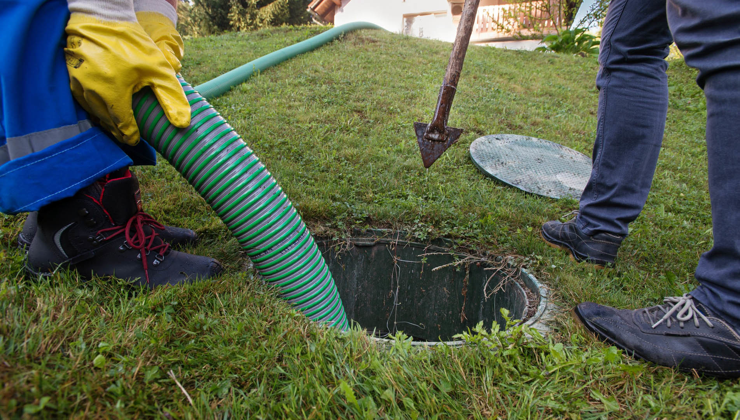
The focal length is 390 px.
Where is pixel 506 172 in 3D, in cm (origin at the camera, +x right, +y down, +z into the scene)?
(102, -28, 288)

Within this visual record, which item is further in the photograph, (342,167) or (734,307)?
(342,167)

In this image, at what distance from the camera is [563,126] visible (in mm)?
4266

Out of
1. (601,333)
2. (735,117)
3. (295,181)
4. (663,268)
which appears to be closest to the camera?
(735,117)

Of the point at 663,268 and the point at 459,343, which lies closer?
the point at 459,343

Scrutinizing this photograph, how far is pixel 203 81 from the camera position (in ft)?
15.3

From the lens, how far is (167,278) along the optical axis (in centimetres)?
140

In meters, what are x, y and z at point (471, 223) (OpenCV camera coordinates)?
(0.59, 0.08, 2.24)

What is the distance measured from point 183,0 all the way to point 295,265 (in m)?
21.3

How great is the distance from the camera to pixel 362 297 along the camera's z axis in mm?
2494

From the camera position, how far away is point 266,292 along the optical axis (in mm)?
1403

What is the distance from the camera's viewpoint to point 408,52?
6496 mm

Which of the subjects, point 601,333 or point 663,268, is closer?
point 601,333

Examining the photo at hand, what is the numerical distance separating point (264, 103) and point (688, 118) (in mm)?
5437

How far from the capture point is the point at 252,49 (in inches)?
257

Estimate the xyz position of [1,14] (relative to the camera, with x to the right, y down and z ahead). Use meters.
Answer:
(-1.06, -0.56, 1.11)

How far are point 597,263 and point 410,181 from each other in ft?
4.12

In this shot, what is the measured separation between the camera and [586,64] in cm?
718

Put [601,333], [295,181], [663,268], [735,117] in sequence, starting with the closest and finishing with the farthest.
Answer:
[735,117] < [601,333] < [663,268] < [295,181]

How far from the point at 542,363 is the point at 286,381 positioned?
0.76m

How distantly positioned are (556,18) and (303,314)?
12573mm

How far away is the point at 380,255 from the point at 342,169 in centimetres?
77

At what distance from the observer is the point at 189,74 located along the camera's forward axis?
196 inches
